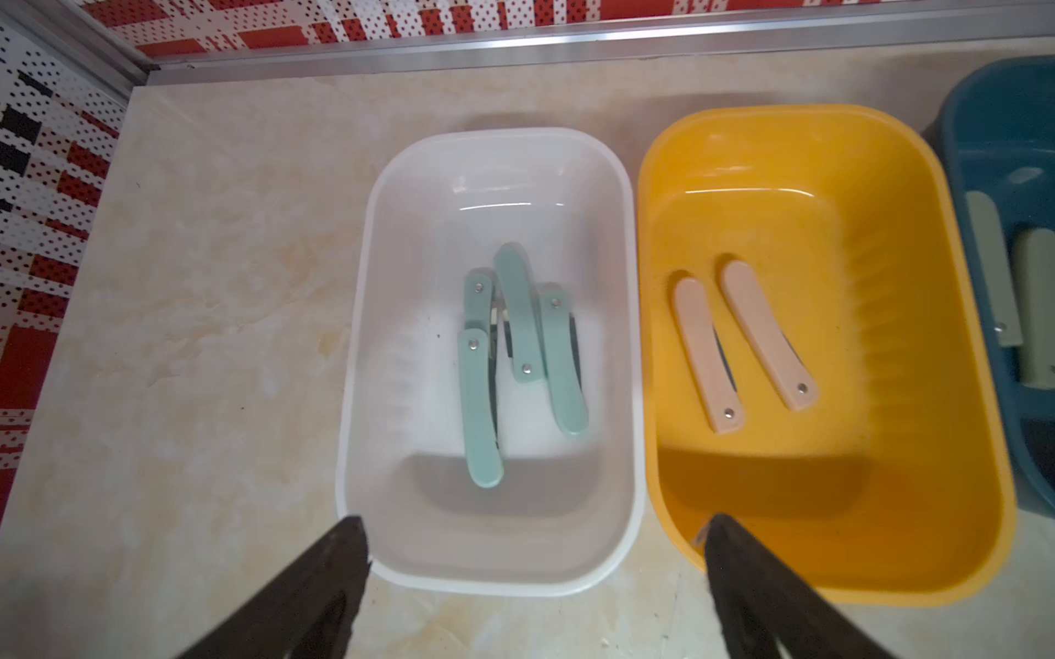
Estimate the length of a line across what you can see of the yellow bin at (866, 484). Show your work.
Physical size ~ 24.2 cm
Opposite edges: (815, 106), (835, 599)
Apparent size = sqrt((835 - 815)**2 + (599 - 106)**2) = 493 px
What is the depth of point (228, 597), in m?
0.252
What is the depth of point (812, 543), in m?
0.206
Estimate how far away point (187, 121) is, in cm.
34.4
